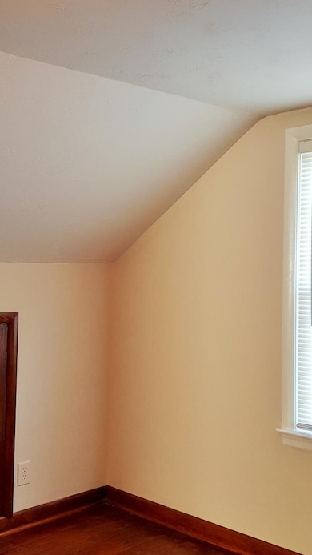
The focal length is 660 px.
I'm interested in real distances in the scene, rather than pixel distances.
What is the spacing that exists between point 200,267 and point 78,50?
5.07 feet

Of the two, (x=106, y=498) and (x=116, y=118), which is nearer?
(x=116, y=118)

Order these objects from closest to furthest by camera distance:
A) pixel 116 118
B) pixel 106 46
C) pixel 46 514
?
pixel 106 46, pixel 116 118, pixel 46 514

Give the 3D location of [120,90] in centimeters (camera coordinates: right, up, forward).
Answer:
(-15, 78, 277)

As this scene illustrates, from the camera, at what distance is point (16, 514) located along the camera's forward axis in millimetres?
3540

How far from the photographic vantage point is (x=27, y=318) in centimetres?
363

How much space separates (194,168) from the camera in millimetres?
3496

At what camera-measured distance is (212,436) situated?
352cm

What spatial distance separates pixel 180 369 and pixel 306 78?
1.71 m

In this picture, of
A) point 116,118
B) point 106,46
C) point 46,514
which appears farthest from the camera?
point 46,514

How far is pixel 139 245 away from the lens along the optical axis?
12.9 feet

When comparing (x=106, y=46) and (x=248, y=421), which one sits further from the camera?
(x=248, y=421)

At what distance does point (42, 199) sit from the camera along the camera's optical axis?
3.18 meters

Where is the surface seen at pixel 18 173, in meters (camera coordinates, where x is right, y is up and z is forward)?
(-0.62, 0.47, 2.92)

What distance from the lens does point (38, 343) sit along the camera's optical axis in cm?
369

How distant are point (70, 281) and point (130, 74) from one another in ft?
5.05

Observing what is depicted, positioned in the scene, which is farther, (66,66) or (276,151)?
(276,151)

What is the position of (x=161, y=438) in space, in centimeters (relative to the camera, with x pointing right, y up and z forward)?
(3, -93, 379)

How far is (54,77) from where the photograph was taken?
2.55m

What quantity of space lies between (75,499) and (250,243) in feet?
6.04

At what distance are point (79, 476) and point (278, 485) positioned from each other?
1290 millimetres

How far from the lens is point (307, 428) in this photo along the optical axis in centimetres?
313

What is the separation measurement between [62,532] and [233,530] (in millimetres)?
927
